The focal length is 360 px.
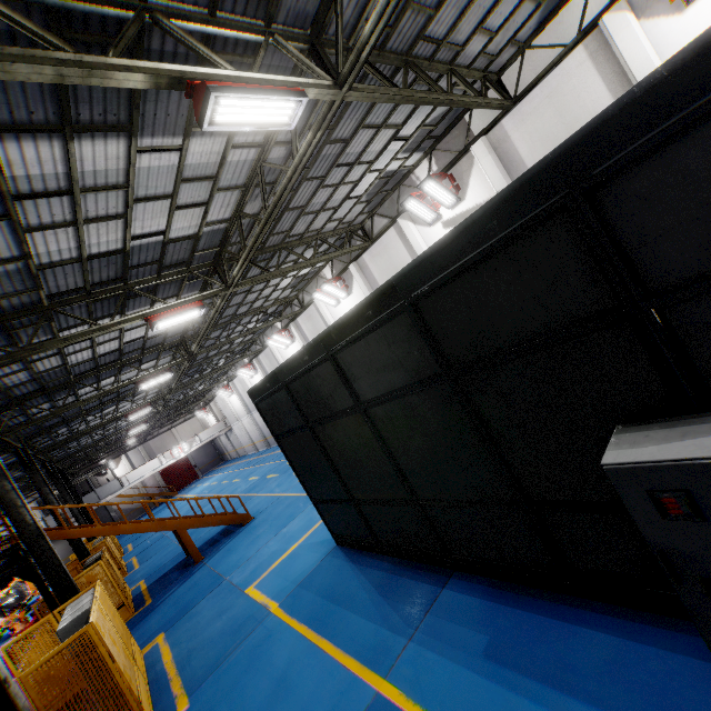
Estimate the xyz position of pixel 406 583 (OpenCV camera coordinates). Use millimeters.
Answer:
(894, 4039, 6289)

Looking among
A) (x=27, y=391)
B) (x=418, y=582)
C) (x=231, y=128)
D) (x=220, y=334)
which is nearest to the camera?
(x=231, y=128)

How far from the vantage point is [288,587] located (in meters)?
8.43

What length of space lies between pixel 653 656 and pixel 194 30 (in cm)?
918

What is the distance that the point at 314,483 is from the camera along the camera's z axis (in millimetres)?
8570

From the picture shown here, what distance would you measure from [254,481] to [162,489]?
3203 cm

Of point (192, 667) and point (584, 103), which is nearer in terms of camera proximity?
point (192, 667)

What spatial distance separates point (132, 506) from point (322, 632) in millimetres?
50116

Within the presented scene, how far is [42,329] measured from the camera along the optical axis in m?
10.3

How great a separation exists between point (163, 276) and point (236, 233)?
2.61 metres

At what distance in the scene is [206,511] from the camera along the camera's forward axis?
2338 centimetres

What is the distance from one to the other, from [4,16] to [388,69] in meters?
7.00

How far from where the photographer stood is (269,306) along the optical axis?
2159 cm

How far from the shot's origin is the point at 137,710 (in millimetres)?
6227

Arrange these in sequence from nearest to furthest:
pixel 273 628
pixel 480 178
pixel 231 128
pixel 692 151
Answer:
1. pixel 692 151
2. pixel 231 128
3. pixel 273 628
4. pixel 480 178

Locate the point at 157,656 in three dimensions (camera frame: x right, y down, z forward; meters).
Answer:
(-4.92, 7.45, 8.81)

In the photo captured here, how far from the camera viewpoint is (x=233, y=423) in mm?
42188

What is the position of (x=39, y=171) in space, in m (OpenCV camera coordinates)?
(-5.20, -3.03, 5.85)

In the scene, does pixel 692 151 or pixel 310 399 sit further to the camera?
pixel 310 399

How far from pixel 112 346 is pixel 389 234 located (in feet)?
41.0

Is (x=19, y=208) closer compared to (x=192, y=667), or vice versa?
(x=19, y=208)

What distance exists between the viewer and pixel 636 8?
852 cm

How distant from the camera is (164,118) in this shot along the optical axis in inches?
244
